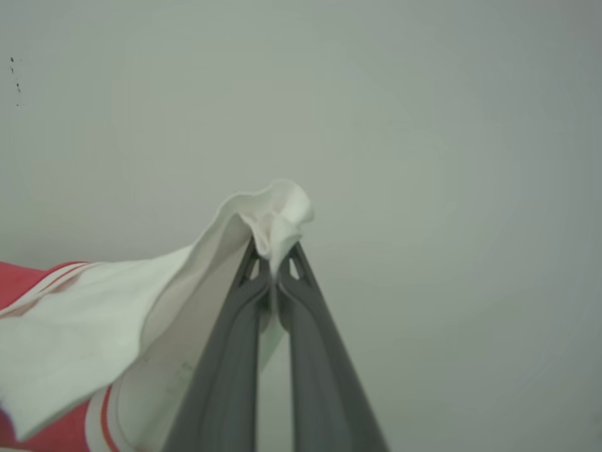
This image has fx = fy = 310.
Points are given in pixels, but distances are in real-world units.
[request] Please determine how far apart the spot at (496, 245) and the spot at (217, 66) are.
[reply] Approximately 33.3 cm.
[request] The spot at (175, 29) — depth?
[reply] Approximately 31.7 cm.
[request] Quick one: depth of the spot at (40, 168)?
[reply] Approximately 36.7 cm.
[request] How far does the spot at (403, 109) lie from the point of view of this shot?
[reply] Approximately 29.8 cm.
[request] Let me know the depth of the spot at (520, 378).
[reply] Approximately 33.7 cm.
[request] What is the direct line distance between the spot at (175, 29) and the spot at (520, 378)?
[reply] Approximately 52.9 cm.
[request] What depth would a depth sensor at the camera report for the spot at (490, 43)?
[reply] Approximately 29.0 cm.
